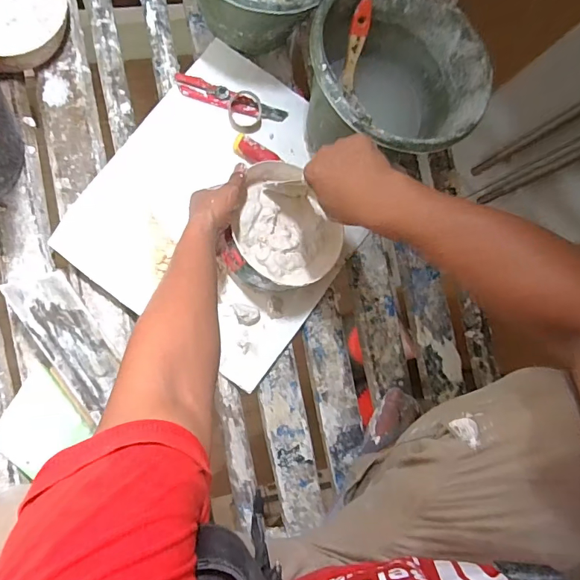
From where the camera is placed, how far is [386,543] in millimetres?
387

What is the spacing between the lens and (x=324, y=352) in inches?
27.23

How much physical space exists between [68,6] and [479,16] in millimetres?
1349

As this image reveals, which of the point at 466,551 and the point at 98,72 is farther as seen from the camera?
the point at 98,72

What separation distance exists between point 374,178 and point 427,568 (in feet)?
1.105

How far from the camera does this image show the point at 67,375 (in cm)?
53.1

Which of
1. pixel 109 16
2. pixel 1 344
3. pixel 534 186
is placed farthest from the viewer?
pixel 534 186

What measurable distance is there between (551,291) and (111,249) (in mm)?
545

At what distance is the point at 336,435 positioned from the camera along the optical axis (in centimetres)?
68.0

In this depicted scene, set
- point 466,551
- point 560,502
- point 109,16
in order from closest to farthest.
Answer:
point 560,502, point 466,551, point 109,16

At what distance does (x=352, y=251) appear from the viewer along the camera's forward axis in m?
0.712

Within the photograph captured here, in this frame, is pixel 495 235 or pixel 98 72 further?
pixel 98 72

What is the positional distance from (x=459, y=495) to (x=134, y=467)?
0.832 ft

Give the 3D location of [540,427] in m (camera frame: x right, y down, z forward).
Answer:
(0.179, 0.100, 0.320)

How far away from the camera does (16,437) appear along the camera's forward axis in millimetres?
579

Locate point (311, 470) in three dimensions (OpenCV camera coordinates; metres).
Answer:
(0.031, 0.286, 0.666)

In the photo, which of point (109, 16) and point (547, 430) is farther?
point (109, 16)

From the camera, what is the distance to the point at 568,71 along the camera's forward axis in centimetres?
130.6

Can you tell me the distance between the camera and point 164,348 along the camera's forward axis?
1.155ft

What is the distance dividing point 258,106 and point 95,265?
35.0 cm

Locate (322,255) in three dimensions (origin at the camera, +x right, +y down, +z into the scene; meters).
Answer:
(0.045, -0.051, 0.647)

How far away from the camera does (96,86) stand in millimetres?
674

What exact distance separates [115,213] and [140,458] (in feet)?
1.502
